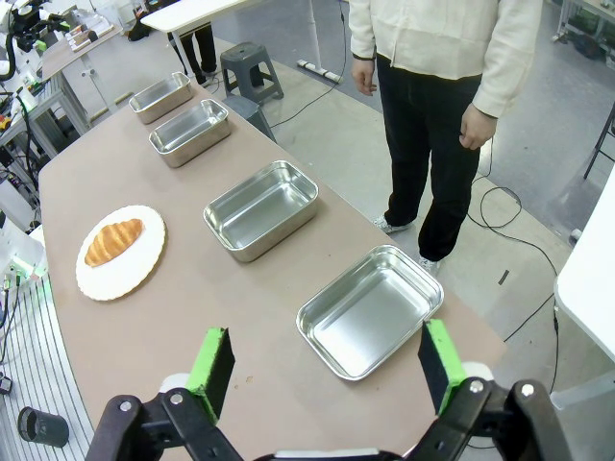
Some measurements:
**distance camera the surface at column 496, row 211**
Looks like 158.8 cm.

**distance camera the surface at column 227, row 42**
Looks like 319.9 cm.

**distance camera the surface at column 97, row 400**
Looks like 46.8 cm.

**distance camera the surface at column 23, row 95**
Looks like 145.2 cm.

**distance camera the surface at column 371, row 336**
Looks like 47.5 cm.

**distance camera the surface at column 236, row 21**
Looks like 359.9 cm.

